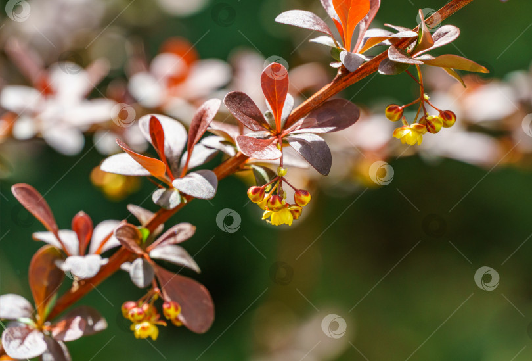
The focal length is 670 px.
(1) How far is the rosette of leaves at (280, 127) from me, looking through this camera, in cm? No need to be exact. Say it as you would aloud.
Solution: sixteen centimetres
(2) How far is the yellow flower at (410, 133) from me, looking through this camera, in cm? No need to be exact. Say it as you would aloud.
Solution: fifteen centimetres
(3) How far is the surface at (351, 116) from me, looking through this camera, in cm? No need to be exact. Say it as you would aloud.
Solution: sixteen centimetres
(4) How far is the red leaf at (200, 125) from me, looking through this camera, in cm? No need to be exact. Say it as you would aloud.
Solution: sixteen centimetres
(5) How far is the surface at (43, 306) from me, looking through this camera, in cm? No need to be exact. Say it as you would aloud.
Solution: seventeen centimetres
